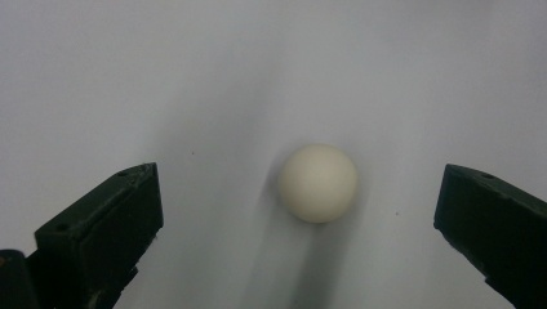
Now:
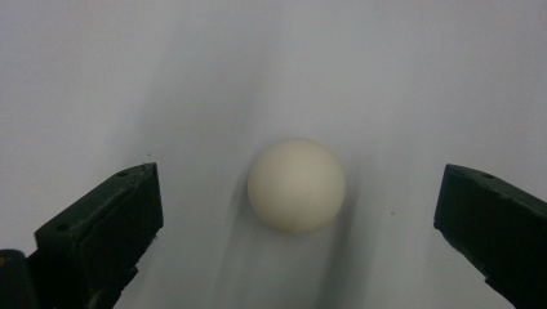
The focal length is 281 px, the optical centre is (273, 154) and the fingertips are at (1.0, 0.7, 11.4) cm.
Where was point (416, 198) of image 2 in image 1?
[419, 201]
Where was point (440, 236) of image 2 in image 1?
[440, 236]
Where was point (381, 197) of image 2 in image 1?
[388, 199]
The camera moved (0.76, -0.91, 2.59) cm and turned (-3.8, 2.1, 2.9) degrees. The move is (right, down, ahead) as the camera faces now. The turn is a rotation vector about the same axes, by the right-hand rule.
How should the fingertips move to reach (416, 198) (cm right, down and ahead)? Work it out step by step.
In image 1: (419, 201)
Lens distortion: small
Without the rotation = (419, 201) rotated by (3.8, -2.1, -2.9) degrees = (407, 174)
Disparity in y = 174 - 198 = -24 px
Pixels from centre = 174 - 154 = 20 px
Depth = (focal length * move down - pixels from centre * move ahead) / disparity = (281 * (-0.91) - 20 * 2.59) / (-24) = (-255.71 - 51.8) / (-24) = -307.51 / (-24) = 12.8 cm
Right of the camera = (x - centre x) * depth / focal length = (416 - 273) * 12.8 / 281 = 6.5 cm
Down from the camera = (y - centre y) * depth / focal length = (198 - 154) * 12.8 / 281 = 2.0 cm
Offset = (right, down, depth) - fingertips = (6.5, 2.0, 12.8) - (1.0, 0.7, 11.4) = (5.5, 1.3, 1.4) cm
Between the fingers? no
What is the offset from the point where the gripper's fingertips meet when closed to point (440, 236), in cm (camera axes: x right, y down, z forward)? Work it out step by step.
In image 1: (440, 236)
Lens distortion: small
Without the rotation = (440, 236) rotated by (3.8, -2.1, -2.9) degrees = (427, 207)
Disparity in y = 207 - 236 = -29 px
Pixels from centre = 207 - 154 = 53 px
Depth = (focal length * move down - pixels from centre * move ahead) / disparity = (281 * (-0.91) - 53 * 2.59) / (-29) = (-255.71 - 137.27) / (-29) = -392.98 / (-29) = 13.6 cm
Right of the camera = (x - centre x) * depth / focal length = (440 - 273) * 13.6 / 281 = 8.1 cm
Down from the camera = (y - centre y) * depth / focal length = (236 - 154) * 13.6 / 281 = 4.0 cm
Offset = (right, down, depth) - fingertips = (8.1, 4.0, 13.6) - (1.0, 0.7, 11.4) = (7.1, 3.3, 2.2) cm
Between the fingers? no
